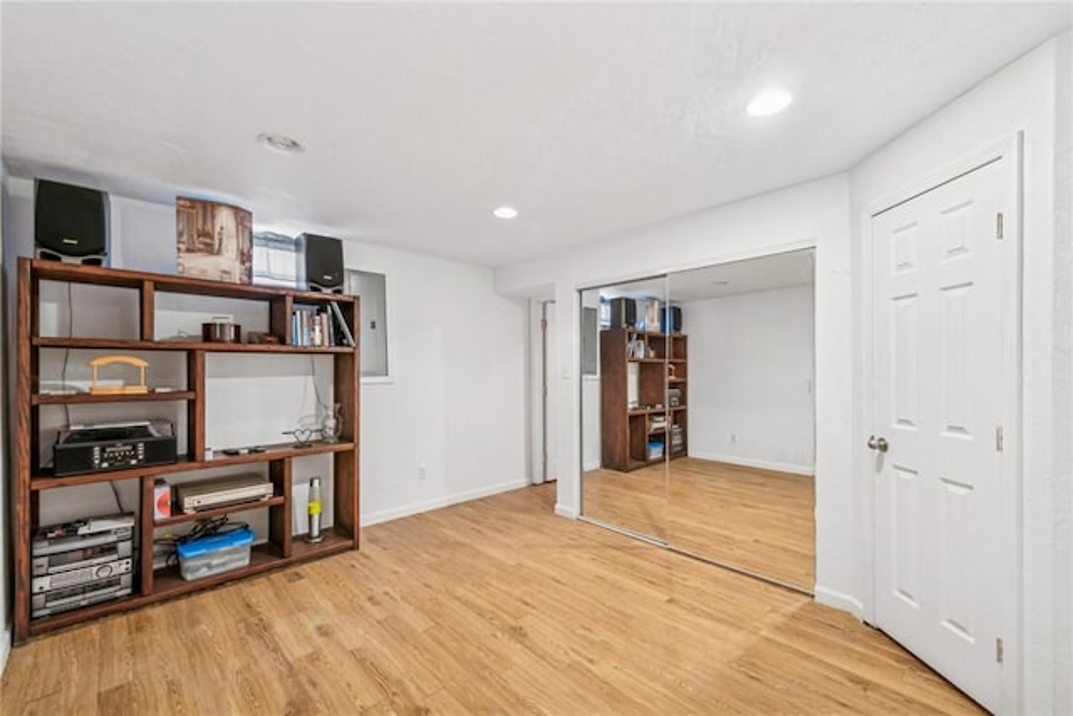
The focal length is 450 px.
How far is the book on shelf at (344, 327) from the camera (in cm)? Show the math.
Opposite edges: (332, 301), (353, 347)
True size ≈ 38.1 cm
Size in the image = sqrt((353 - 332)^2 + (347 - 301)^2) = 51 px
Depth = focal length * true size / size in the image = 450 * 38.1 / 51 = 336.2 cm
